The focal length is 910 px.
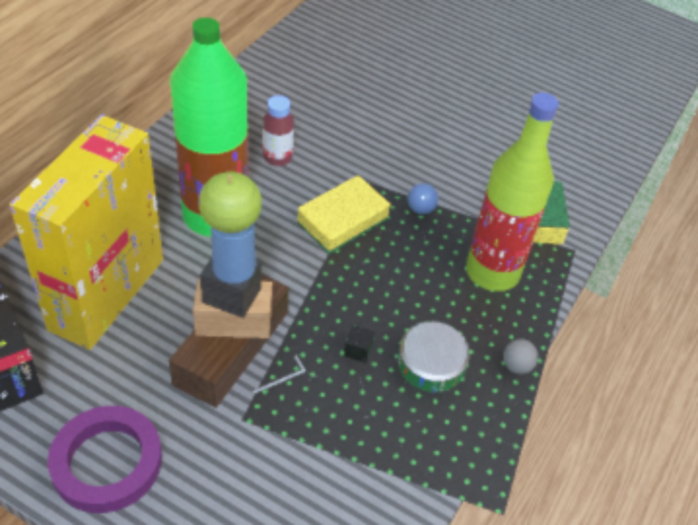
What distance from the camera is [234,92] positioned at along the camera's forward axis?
41.90 inches

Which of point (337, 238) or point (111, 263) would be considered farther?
point (337, 238)

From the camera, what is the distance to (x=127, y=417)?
1.03 meters

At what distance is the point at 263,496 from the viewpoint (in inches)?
39.83

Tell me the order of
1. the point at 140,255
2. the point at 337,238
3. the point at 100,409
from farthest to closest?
the point at 337,238 > the point at 140,255 > the point at 100,409

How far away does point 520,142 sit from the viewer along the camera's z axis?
1.05 meters

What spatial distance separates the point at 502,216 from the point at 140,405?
0.48 meters

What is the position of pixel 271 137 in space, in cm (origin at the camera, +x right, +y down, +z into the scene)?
(-10.8, -17.6, 128.6)

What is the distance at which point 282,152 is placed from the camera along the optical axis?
51.52 inches

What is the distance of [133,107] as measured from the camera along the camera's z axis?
135.1 cm

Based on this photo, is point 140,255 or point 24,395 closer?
point 24,395

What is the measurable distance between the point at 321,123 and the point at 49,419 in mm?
589

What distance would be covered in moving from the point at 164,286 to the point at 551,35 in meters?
0.83

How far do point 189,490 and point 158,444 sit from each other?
2.38 inches

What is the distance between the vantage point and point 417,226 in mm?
1275

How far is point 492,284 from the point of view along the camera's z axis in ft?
3.95

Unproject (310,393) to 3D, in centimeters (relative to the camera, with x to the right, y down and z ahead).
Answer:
(-4.5, 15.5, 109.5)
